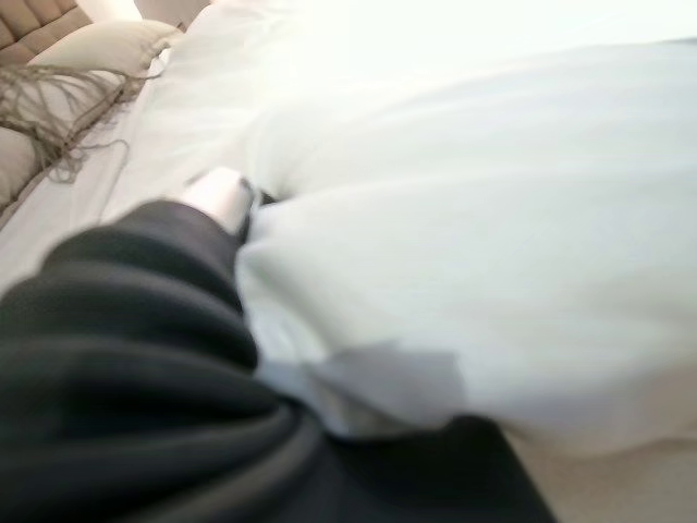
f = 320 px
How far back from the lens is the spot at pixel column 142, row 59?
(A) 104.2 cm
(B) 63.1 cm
(A) 104.2 cm

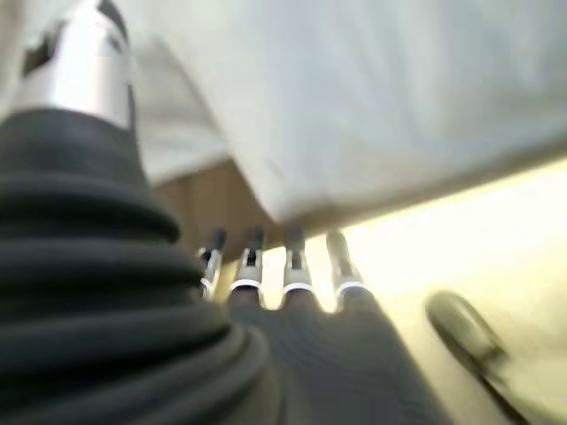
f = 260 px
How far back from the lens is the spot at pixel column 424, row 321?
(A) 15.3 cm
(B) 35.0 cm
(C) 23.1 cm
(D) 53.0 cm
(B) 35.0 cm

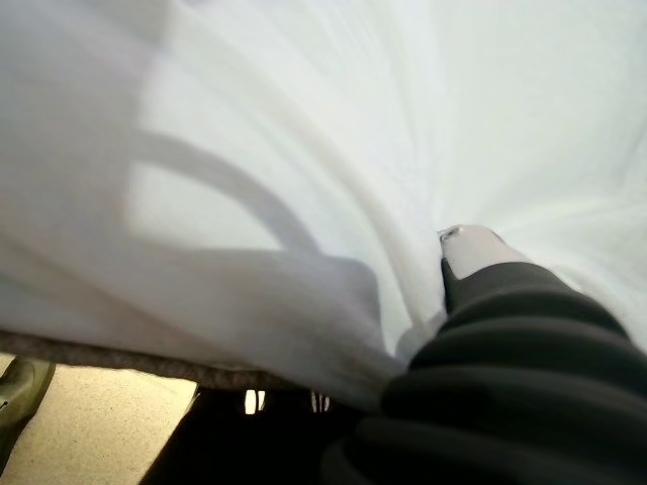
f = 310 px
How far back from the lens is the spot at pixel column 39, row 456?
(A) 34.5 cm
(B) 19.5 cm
(A) 34.5 cm

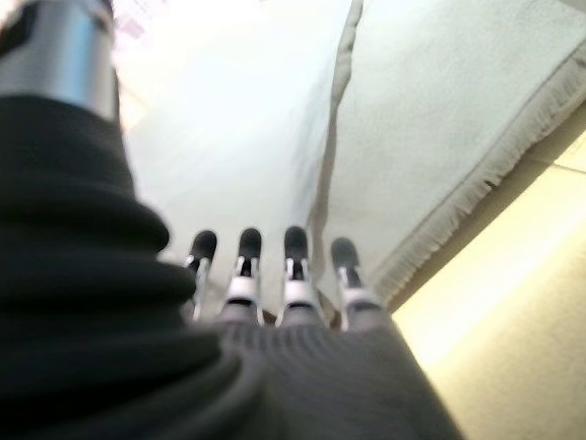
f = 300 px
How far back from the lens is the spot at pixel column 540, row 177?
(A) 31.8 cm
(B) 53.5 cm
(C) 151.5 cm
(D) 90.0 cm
(B) 53.5 cm

